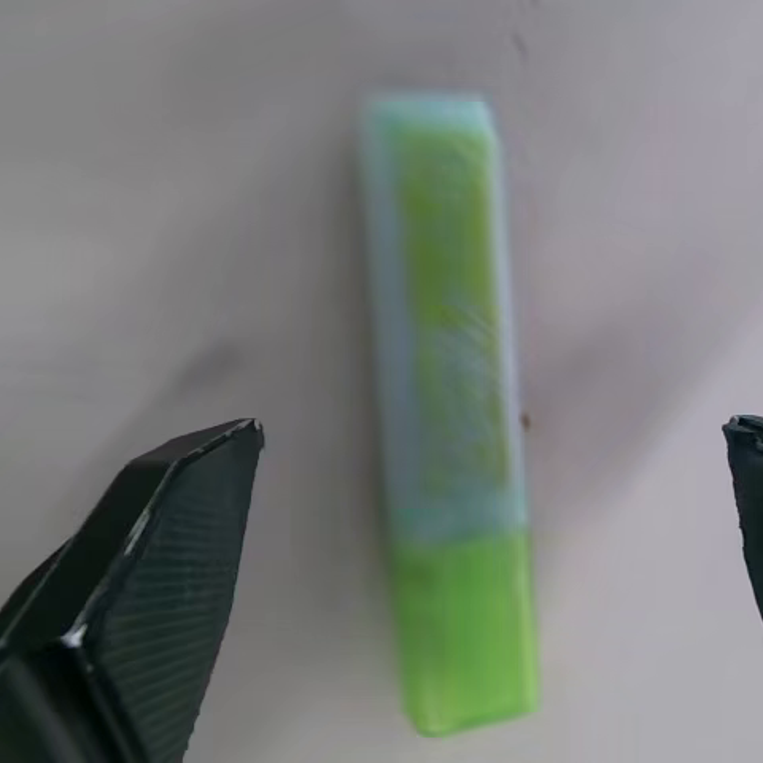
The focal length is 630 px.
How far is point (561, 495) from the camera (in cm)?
11.8
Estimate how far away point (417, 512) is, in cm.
10.4
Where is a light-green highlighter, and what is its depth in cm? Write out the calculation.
Position in the image: (452, 414)
Edges: (426, 95), (472, 726)
Size in the image = sqrt((472 - 426)^2 + (726 - 95)^2) = 633 px
Actual size ≈ 10.8 cm
Distance from the camera = focal length * actual size / size in the image = 630 * 10.8 / 633 = 10.7 cm
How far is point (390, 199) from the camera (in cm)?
10.2
